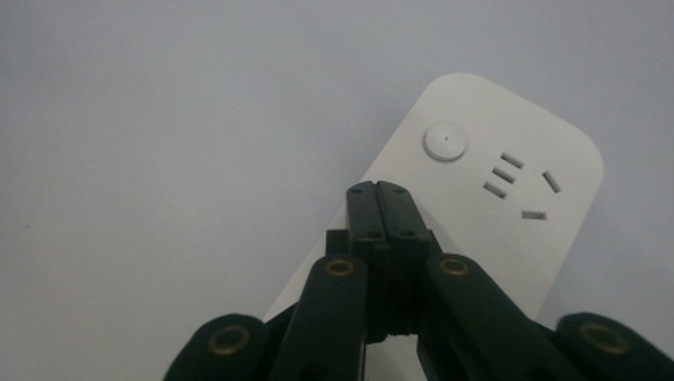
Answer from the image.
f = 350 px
Prompt: Hit the round button at <445, 138> from its right side, as seen in the image: would it move toward the picture's middle?
Response: yes

Prompt: In a per-half count of items, which half's total, right or left, does the white power strip add to?
Response: right

Prompt: Should a rope on the round button at <445, 138> be pulled rightwards to centre it in the frame?
Response: no

